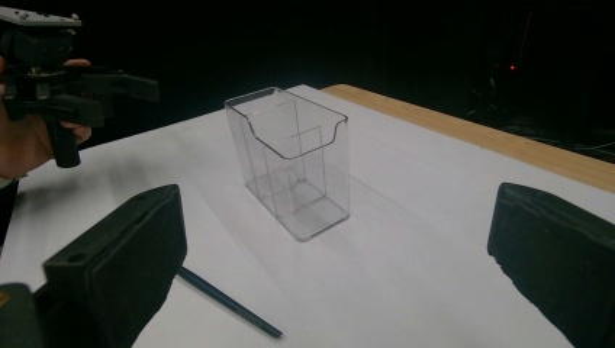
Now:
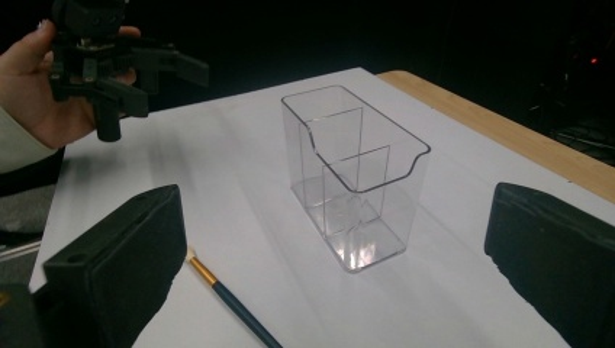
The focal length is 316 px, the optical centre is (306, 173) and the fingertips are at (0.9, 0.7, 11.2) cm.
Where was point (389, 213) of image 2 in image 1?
[333, 191]
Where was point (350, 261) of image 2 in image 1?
[300, 232]
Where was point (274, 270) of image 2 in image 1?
[234, 252]
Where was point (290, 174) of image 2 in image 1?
[243, 174]
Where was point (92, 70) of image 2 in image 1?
[45, 91]
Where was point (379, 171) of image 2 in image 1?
[311, 145]
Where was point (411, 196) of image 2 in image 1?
[344, 170]
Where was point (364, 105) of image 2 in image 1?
[296, 97]
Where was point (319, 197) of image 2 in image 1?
[268, 187]
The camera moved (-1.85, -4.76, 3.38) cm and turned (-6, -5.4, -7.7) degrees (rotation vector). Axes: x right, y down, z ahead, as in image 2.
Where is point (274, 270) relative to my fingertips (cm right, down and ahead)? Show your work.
Match in image 1: (234, 252)
Lens distortion: small
With the camera's turn undone = (234, 252) rotated by (6, 5.4, 7.7) degrees = (258, 209)
Disparity in y = 209 − 270 = -61 px
Pixels from centre = 209 − 173 = 36 px
Depth = (focal length × move down − pixels from centre × move ahead) / disparity = (316 × (-4.76) − 36 × 3.38) / (-61) = (-1504.16 − 121.68) / (-61) = -1625.84 / (-61) = 26.7 cm
Right of the camera = (x − centre x) × depth / focal length = (274 − 306) × 26.7 / 316 = -2.7 cm
Down from the camera = (y − centre y) × depth / focal length = (270 − 173) × 26.7 / 316 = 8.2 cm
From the fingertips = (right, down, depth) − fingertips = (-2.7, 8.2, 26.7) − (0.9, 0.7, 11.2) = (-3.6, 7.5, 15.5) cm
Would closing now pinch that exact spot? no
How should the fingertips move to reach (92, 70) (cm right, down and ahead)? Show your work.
Match in image 1: (45, 91)
Lens distortion: small
With the camera's turn undone = (45, 91) rotated by (6, 5.4, 7.7) degrees = (98, 30)
Disparity in y = 30 − 70 = -40 px
Pixels from centre = 30 − 173 = -143 px
Depth = (focal length × move down − pixels from centre × move ahead) / disparity = (316 × (-4.76) − (-143) × 3.38) / (-40) = (-1504.16 − (-483.34)) / (-40) = -1020.82 / (-40) = 25.5 cm
Right of the camera ≈ -17.5 cm
Down from the camera ≈ -8.5 cm
From the fingertips = (right, down, depth) − fingertips = (-17.5, -8.5, 25.5) − (0.9, 0.7, 11.2) = (-18.4, -9.2, 14.3) cm
Would closing now pinch that exact spot? no
